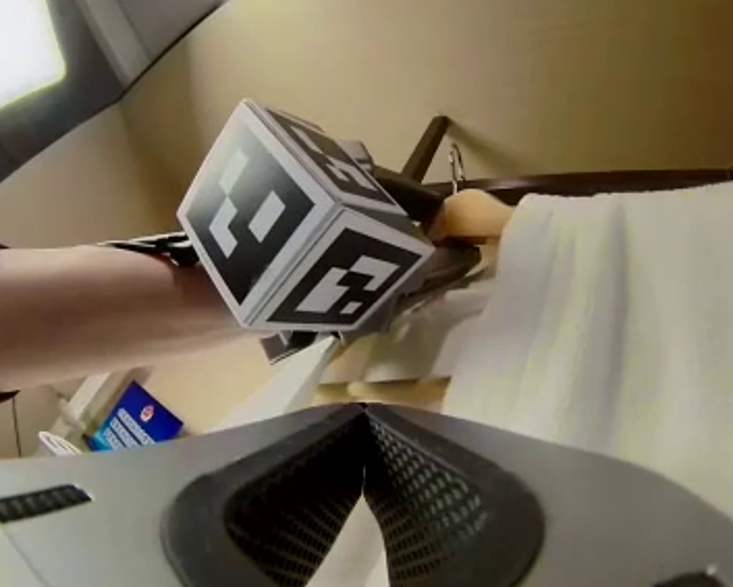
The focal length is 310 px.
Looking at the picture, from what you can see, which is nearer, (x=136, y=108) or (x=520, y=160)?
(x=520, y=160)

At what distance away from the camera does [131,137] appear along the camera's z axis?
0.71m

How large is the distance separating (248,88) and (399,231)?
1.786 ft

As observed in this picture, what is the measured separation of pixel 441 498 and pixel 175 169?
3.241ft

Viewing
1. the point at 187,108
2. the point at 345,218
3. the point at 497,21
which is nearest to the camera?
the point at 345,218

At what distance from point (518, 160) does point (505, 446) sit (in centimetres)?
43.1

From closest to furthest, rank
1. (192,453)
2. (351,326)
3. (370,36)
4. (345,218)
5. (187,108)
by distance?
(192,453) → (345,218) → (351,326) → (370,36) → (187,108)

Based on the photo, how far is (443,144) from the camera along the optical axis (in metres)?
0.43

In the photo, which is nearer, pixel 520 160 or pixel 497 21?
pixel 497 21

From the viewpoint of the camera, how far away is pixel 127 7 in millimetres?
528

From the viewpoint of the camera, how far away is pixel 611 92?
270 mm

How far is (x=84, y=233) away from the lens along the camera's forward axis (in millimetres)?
656

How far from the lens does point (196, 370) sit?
0.65m

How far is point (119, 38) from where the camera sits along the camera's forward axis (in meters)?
0.59

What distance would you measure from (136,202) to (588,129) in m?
1.06

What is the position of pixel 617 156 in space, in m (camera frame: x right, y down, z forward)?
(0.340, -0.171, 0.327)

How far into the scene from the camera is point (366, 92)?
40.7 centimetres

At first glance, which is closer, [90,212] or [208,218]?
[208,218]

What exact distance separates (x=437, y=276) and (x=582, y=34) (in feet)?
1.11

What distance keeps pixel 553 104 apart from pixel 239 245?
41.3 cm

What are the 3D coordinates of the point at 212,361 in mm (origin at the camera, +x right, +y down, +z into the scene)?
(-331, 155, 648)

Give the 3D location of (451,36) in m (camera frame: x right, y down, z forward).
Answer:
(0.107, -0.312, 0.300)

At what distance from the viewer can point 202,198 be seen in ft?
0.38
